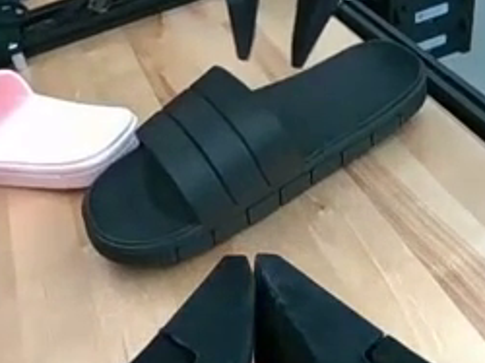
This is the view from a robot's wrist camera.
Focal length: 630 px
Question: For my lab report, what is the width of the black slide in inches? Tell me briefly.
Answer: Best guess: 4.0 inches.

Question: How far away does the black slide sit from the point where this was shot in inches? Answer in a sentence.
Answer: It's about 15.3 inches away.

